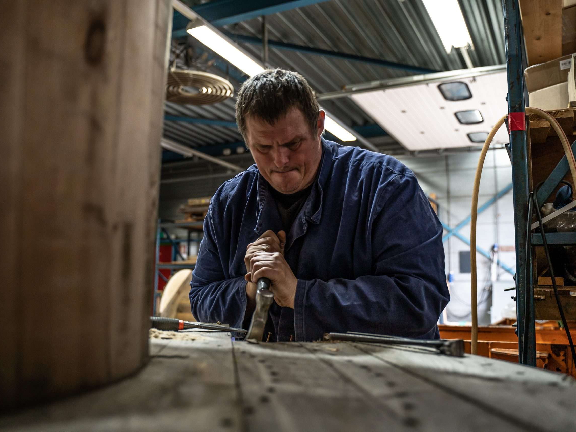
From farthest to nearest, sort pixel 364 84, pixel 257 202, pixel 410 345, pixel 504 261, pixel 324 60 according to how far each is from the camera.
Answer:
pixel 504 261, pixel 324 60, pixel 364 84, pixel 257 202, pixel 410 345

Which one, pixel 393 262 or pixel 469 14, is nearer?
pixel 393 262

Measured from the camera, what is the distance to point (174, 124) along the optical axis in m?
10.7

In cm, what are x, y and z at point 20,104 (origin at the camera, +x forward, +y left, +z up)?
(53, 30, 13)

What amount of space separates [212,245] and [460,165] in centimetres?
952

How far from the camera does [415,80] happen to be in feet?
18.5

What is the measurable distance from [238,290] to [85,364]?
1178mm

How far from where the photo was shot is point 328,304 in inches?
58.3

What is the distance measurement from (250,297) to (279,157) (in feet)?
1.72

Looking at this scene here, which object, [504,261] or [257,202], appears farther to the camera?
[504,261]

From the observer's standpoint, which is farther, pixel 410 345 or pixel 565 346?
pixel 565 346

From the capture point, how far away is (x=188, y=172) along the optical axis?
13092mm

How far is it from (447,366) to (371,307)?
0.75 meters

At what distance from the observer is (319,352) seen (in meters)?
0.89

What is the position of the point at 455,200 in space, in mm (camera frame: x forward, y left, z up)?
(10521, -3788, 354)

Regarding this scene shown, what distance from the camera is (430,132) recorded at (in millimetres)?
8160

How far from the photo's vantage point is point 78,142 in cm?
56

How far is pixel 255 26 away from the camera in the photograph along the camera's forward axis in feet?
21.7

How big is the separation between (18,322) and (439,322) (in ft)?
32.5

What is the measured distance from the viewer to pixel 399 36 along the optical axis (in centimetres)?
654

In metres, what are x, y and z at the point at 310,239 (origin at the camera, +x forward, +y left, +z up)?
(1.75, -0.08, -0.09)

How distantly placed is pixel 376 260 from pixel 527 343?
107 cm

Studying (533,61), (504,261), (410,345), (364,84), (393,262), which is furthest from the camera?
(504,261)
